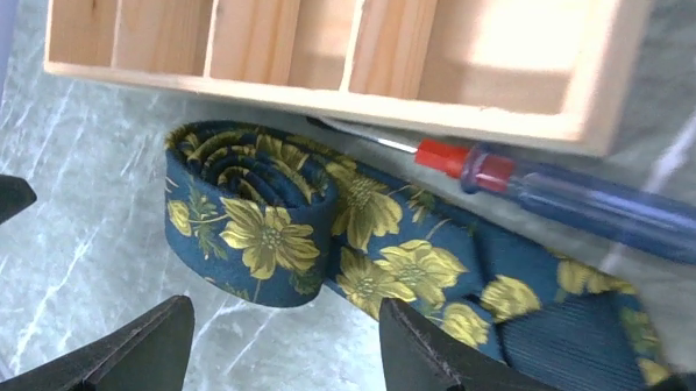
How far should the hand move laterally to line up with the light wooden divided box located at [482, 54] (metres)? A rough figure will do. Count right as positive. 0.08
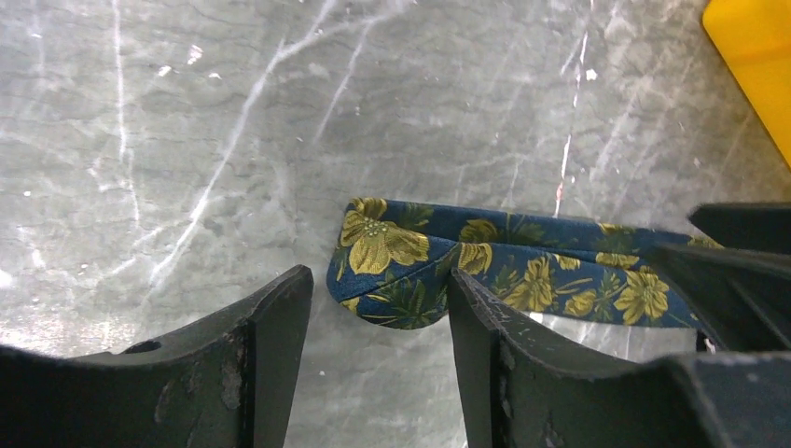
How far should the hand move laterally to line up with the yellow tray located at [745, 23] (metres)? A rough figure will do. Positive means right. 0.21
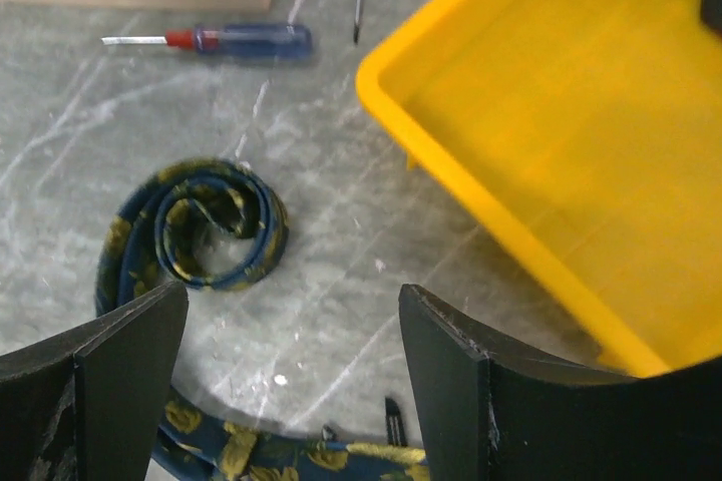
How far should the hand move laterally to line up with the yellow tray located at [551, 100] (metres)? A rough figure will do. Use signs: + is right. 0.15
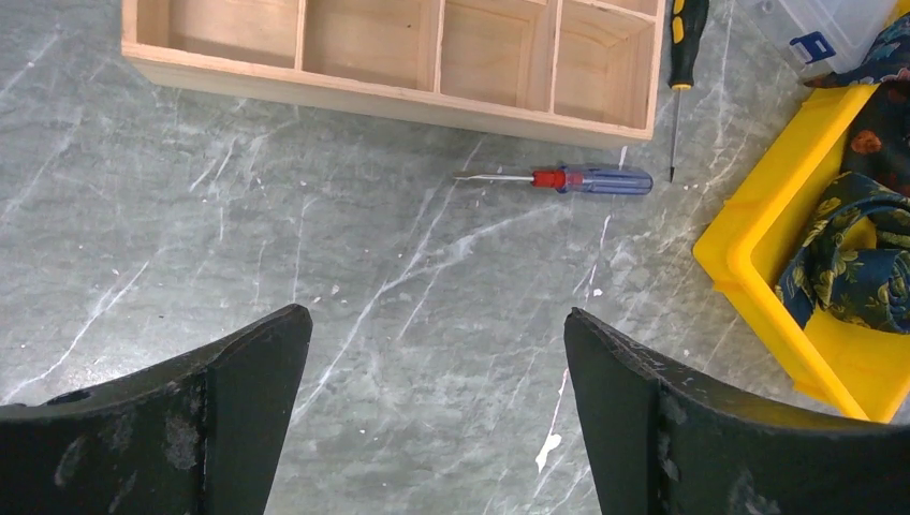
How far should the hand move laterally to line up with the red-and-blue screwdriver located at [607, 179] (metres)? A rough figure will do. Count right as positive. 0.12
